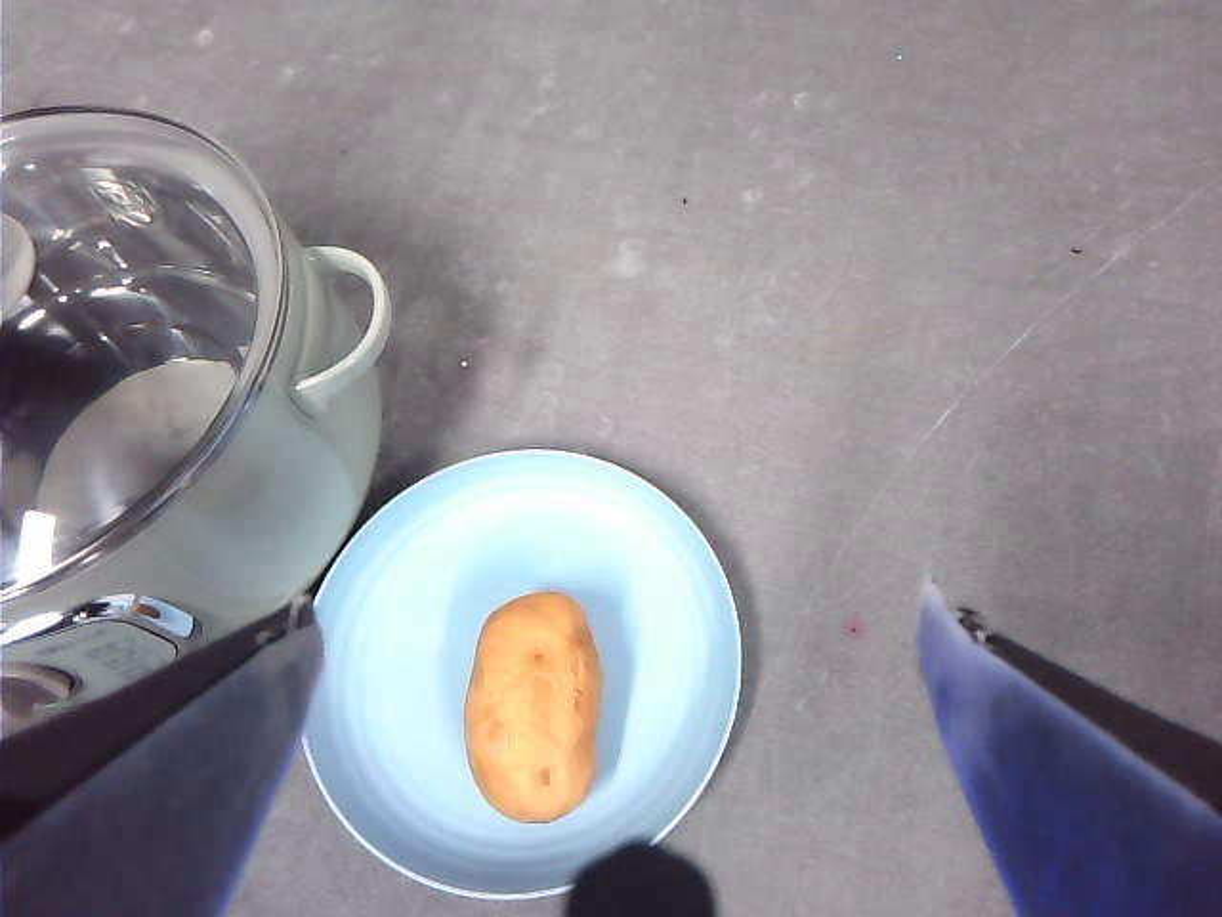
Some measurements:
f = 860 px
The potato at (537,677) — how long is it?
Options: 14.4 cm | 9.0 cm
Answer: 9.0 cm
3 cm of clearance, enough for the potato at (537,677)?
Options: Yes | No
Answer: No
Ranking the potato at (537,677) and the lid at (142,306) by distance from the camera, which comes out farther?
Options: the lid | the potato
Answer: the lid
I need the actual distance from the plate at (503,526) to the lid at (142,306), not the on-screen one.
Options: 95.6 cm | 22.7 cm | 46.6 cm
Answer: 22.7 cm
